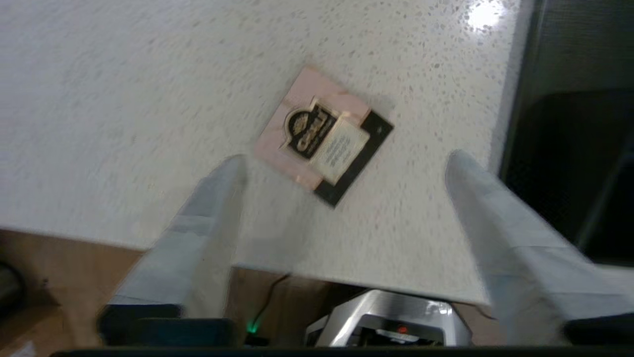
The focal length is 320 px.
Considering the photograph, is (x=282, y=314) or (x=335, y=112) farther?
(x=282, y=314)

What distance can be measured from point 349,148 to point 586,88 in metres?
0.193

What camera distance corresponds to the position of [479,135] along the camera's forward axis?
280 millimetres

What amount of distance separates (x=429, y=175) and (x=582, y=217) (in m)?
0.127

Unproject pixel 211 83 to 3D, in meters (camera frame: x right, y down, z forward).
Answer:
(-0.093, -0.087, 0.285)

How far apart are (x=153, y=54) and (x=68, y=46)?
7.7 cm

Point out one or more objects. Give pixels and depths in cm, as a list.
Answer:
- pink-and-black sachet [324, 134]: 28.3 cm

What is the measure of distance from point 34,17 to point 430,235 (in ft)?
1.325

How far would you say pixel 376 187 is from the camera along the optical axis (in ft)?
0.973

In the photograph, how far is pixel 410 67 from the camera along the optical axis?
273mm

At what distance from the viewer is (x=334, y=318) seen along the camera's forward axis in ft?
3.494

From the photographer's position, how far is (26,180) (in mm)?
316

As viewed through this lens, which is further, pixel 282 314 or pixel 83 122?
pixel 282 314

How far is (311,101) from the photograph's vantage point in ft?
0.915

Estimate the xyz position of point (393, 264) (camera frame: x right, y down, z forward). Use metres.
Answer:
(0.074, 0.080, 0.311)

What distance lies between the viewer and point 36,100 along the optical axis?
298mm

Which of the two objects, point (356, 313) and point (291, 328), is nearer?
point (356, 313)

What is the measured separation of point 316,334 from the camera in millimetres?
1122
